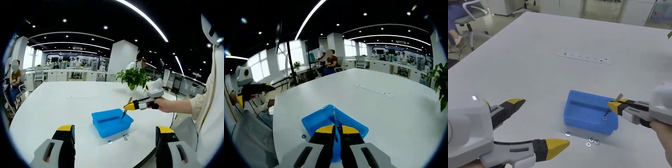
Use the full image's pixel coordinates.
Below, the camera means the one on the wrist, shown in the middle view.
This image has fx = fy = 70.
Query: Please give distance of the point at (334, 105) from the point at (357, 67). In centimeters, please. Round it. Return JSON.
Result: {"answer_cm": 287}
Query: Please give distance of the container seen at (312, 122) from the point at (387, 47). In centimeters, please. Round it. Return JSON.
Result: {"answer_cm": 730}
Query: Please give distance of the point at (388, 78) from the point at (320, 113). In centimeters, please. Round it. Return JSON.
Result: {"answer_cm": 72}
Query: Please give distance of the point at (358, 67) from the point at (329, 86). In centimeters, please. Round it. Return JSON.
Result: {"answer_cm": 262}
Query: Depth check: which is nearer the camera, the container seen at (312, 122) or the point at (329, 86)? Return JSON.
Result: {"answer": "container seen at (312, 122)"}
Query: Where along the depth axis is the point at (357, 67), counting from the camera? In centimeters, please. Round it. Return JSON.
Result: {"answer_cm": 289}
